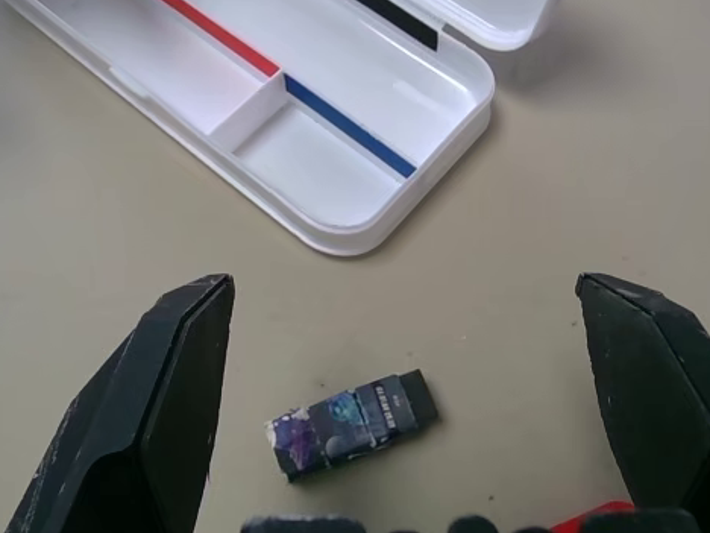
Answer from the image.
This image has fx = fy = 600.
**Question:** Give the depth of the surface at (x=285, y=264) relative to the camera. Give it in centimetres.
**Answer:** 18.8

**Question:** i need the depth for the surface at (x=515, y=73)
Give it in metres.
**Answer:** 0.215

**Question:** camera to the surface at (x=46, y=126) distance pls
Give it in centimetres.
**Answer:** 20.9

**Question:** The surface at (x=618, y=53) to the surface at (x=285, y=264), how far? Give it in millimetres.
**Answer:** 145

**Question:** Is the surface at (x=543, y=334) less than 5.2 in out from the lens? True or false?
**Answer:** False

